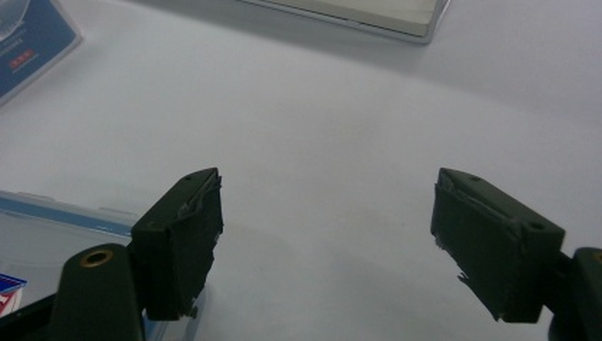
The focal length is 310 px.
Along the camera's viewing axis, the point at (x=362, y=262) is 14.9 cm out.
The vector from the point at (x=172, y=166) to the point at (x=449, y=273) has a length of 16.2 cm.
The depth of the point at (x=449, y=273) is 14.3 cm.
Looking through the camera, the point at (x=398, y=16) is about 22.5 cm away.
